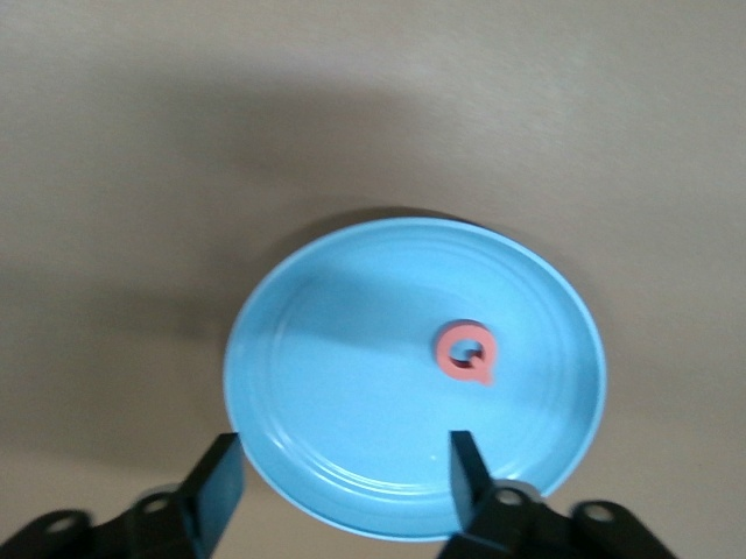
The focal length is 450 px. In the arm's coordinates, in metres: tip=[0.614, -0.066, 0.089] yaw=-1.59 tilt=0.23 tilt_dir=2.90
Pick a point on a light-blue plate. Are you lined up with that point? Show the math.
Light-blue plate: at (350, 374)
Where the gripper would land: (362, 338)
Gap right in the image ≈ -0.008 m
Gap up in the image ≈ -0.022 m
Image right, in the arm's axes = (cos(yaw), sin(yaw)) = (cos(-1.59), sin(-1.59)) = (-0.019, -1.000)
Image up, in the arm's axes = (-sin(yaw), cos(yaw)) = (1.000, -0.019)
Move = gap right * image right + gap up * image up = -0.008 * (-0.019, -1.000) + (-0.022) * (1.000, -0.019) = (-0.022, 0.008) m
Target = tip + move = (0.614, -0.066) + (-0.022, 0.008) = (0.592, -0.058) m
Distance to move = sqrt((-0.022)^2 + 0.008^2) = 0.023 m
Lined up (within 0.02 m)? 0.023 >= 0.02, so no
